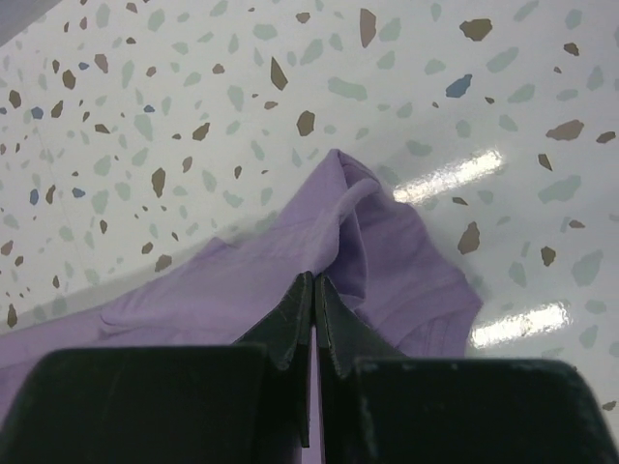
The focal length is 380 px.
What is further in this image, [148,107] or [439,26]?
[148,107]

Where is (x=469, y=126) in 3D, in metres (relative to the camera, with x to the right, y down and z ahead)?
(0.103, -0.076, 0.255)

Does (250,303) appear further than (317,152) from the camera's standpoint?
No

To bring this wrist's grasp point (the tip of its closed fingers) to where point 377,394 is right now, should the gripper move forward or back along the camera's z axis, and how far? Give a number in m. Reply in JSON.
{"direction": "back", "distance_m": 0.118}

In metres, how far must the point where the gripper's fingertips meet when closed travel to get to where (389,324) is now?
0.13

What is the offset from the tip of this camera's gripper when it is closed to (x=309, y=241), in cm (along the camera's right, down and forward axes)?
(-0.4, -1.6, 10.1)

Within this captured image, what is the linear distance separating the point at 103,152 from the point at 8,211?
0.446ft

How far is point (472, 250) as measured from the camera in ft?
0.85

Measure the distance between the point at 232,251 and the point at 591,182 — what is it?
0.25m

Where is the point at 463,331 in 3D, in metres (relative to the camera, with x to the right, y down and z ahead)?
(0.099, 0.063, 0.255)

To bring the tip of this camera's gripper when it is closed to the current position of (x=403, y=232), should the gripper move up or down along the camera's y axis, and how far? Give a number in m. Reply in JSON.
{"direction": "up", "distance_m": 0.022}

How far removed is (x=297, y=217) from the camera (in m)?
0.27

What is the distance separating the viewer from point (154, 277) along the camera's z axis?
0.34m

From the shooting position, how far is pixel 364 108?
275mm

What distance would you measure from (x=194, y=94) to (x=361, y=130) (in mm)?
145

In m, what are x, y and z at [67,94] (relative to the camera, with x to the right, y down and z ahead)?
(-0.234, -0.135, 0.352)

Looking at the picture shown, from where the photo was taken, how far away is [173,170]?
32.3 cm

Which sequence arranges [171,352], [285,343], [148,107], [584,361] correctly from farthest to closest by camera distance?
[148,107] → [584,361] → [285,343] → [171,352]

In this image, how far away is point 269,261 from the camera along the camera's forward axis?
26.6 centimetres

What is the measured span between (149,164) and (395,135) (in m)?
0.21

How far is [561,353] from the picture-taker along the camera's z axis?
246 millimetres

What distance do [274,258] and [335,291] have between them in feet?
0.48

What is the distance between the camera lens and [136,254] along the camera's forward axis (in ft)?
1.11

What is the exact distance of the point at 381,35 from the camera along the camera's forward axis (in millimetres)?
269

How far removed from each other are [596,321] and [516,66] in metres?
0.17

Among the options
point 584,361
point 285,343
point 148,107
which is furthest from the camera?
point 148,107
